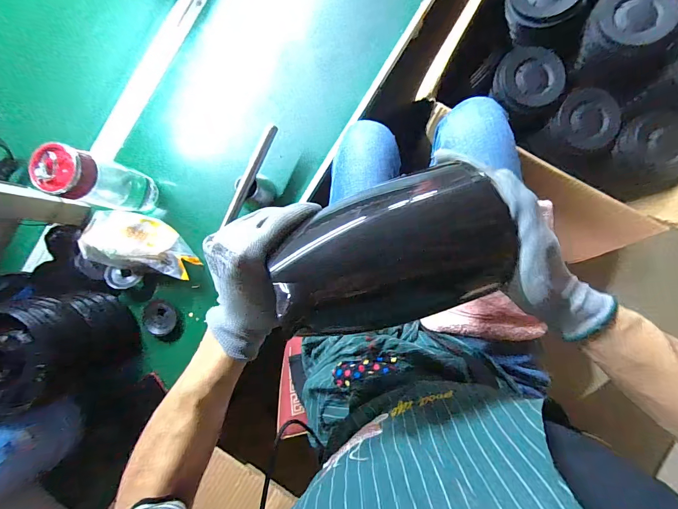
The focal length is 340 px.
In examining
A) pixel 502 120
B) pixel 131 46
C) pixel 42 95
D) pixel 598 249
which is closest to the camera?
pixel 502 120

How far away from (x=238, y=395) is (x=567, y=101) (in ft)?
2.73

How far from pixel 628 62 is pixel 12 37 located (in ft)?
3.92

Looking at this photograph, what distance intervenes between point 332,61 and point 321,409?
21.73 inches

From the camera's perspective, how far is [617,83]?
1.942 feet

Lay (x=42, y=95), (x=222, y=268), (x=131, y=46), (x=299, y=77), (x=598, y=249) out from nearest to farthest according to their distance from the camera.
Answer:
1. (x=222, y=268)
2. (x=299, y=77)
3. (x=598, y=249)
4. (x=42, y=95)
5. (x=131, y=46)

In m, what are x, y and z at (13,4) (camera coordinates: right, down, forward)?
(-0.697, -0.534, 0.723)

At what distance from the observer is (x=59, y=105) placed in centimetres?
75.2

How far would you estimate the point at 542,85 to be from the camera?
59.9 centimetres

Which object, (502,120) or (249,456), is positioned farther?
(249,456)

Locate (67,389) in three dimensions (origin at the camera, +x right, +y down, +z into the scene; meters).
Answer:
(-0.426, 0.211, 0.531)

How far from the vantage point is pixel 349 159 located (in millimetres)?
503

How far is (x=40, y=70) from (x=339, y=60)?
0.68 meters

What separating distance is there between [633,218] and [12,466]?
100.4cm

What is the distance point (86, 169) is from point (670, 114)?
910 millimetres

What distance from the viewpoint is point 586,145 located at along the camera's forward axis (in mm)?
623

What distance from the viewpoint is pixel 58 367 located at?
1.636ft

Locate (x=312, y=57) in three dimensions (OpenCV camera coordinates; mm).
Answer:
(-44, -328, 564)

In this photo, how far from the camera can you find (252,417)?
0.70 m

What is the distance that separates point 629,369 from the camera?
0.891 ft

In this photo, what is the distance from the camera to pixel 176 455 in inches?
11.69

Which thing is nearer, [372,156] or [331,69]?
[372,156]
